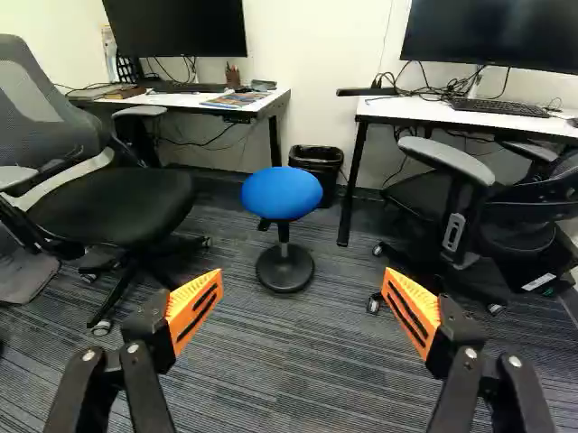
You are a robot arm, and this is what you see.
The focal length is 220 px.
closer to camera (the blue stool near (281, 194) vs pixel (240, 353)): The blue stool near (281, 194)
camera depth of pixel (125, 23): 116.6 centimeters
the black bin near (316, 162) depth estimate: 142.4 centimeters
